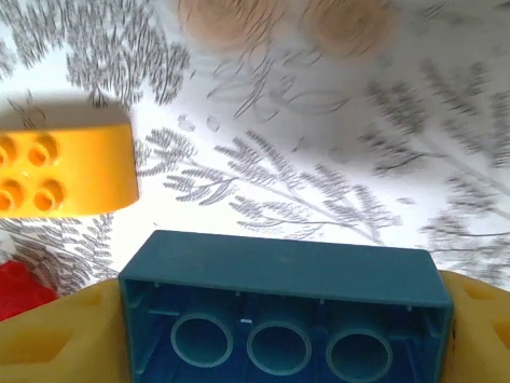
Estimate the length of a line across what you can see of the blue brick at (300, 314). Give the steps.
Physical size ≈ 6.1 cm
Edge pixels: (124, 314), (451, 314)
Apparent size = 451 − 124 = 327 px
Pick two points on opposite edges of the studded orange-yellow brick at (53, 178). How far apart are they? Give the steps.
Physical size ≈ 3.0 cm
Edge pixels: (51, 130), (56, 215)
Apparent size = √((56 − 51)² + (215 − 130)²) = 85 px
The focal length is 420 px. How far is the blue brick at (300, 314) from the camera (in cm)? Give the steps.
Distance from the camera = focal length × physical size ÷ apparent size = 420 × 6.1 ÷ 327 = 7.8 cm
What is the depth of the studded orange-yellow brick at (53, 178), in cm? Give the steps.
Distance from the camera = focal length × physical size ÷ apparent size = 420 × 3.0 ÷ 85 = 14.8 cm
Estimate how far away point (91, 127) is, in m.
0.164
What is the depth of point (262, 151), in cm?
15.7
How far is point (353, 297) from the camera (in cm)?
7.4
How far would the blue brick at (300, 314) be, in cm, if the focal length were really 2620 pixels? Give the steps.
Distance from the camera = focal length × physical size ÷ apparent size = 2620 × 6.1 ÷ 327 = 48.9 cm
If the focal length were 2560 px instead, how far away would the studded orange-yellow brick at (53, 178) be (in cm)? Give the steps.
Distance from the camera = focal length × physical size ÷ apparent size = 2560 × 3.0 ÷ 85 = 90.4 cm
